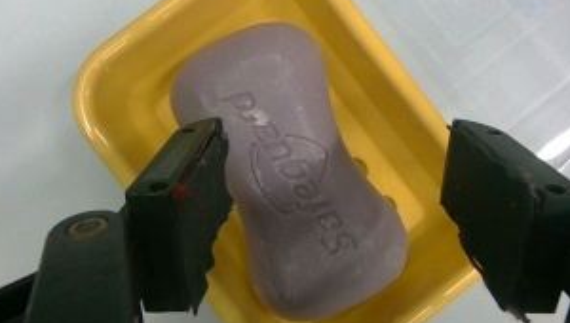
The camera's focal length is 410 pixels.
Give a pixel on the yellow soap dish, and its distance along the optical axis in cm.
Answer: (137, 71), 14.0 centimeters
